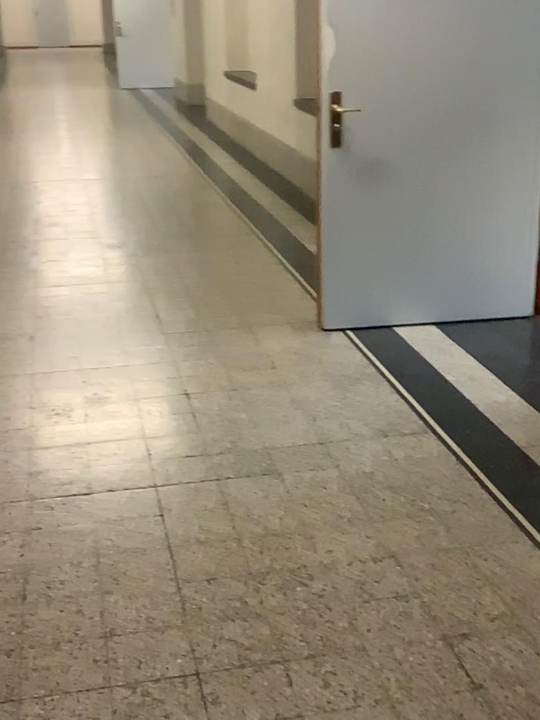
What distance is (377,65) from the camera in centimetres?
453

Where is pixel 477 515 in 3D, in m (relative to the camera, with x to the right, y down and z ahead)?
(0.62, 0.46, 3.17)

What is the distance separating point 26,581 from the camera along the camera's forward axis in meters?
2.85

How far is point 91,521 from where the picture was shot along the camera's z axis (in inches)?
125

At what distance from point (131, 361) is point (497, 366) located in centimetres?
153

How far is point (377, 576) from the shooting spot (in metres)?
2.85

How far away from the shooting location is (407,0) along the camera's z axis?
14.6 feet

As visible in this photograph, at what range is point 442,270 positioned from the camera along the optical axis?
487 cm

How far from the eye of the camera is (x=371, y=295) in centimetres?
487

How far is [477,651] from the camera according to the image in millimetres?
2508

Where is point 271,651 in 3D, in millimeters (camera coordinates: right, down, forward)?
(5, 692, 2532)

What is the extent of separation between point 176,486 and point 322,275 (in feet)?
5.58

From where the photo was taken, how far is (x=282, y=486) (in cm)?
338

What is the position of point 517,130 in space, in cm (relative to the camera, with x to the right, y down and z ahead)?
(110, -102, 471)
